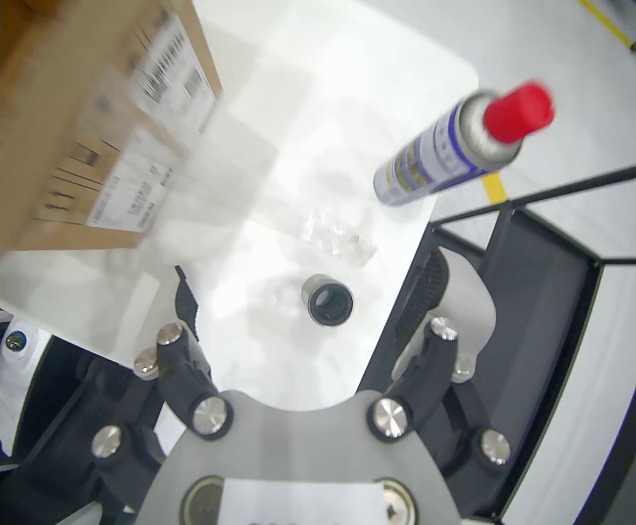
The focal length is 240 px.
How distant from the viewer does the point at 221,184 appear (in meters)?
0.31

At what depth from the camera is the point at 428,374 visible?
69mm

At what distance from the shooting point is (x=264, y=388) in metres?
0.32

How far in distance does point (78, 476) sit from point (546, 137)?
206.0 centimetres

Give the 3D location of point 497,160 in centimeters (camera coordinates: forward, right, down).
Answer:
(17.0, 14.4, -7.2)

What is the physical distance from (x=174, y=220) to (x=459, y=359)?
0.33 metres

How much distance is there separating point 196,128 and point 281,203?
0.451 feet

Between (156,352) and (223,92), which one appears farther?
(223,92)

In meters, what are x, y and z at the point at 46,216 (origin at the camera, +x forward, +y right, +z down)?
(0.148, -0.176, -0.026)

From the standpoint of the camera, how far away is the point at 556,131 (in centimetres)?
104.5

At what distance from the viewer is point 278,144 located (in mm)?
312

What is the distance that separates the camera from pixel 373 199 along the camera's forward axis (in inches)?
12.76

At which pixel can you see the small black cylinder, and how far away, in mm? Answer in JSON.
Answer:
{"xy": [328, 300], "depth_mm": 274}

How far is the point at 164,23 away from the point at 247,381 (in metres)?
0.38

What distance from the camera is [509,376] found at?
22.88 inches

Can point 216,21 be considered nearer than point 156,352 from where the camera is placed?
No

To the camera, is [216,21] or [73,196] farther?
[216,21]

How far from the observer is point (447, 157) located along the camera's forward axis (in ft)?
0.61
